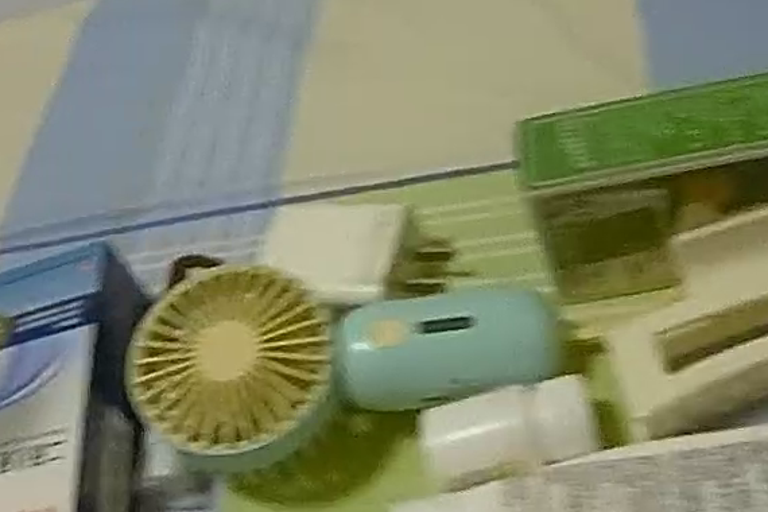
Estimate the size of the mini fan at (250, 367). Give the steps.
True size ~ 6.5 cm
Edges: (126, 373), (334, 363)
Size in pixels = sqrt((334 - 126)**2 + (373 - 363)**2) = 208 px
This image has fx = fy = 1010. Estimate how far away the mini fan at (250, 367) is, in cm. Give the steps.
Distance from the camera = focal length * true size / size in pixels = 1010 * 6.5 / 208 = 31.6 cm
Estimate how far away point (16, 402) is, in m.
0.324
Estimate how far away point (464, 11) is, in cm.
42.6
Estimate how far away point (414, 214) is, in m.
0.372
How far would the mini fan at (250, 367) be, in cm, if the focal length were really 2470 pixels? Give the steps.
Distance from the camera = focal length * true size / size in pixels = 2470 * 6.5 / 208 = 77.2 cm
